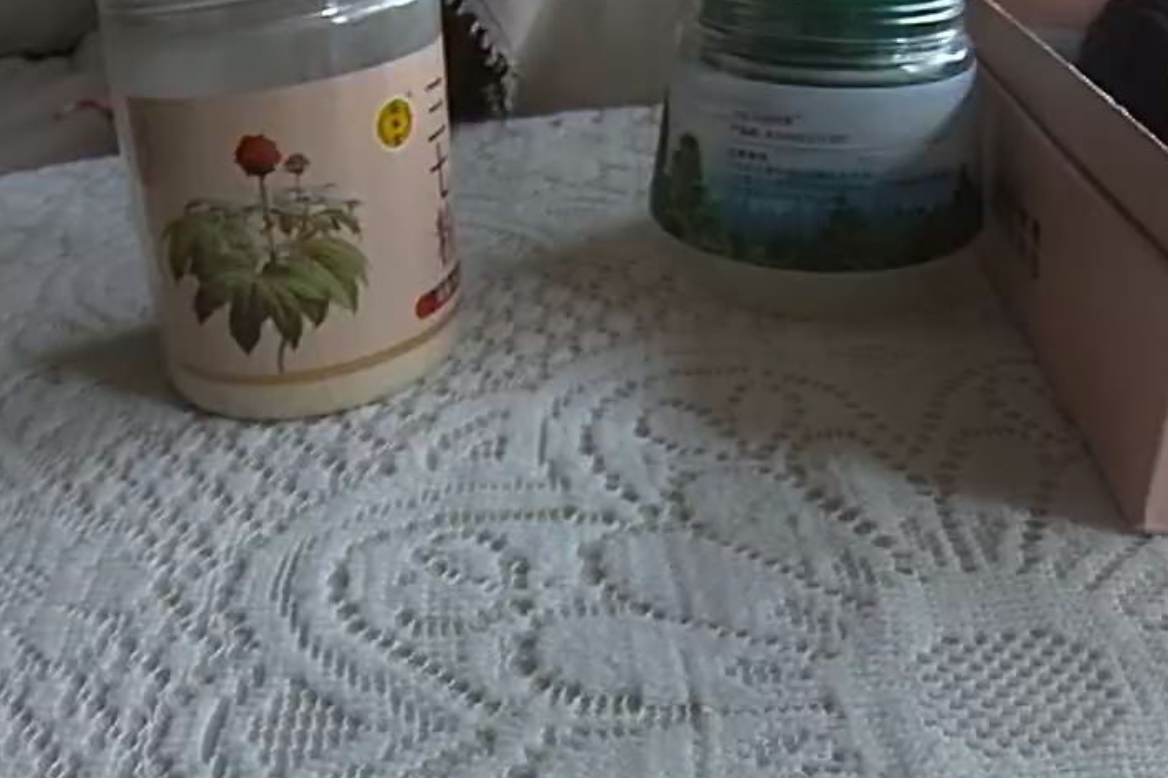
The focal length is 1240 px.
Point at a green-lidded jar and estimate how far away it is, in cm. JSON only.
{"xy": [818, 139], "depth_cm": 26.2}
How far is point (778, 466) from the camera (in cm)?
24.3
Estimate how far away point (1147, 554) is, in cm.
21.8
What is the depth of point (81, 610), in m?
0.206
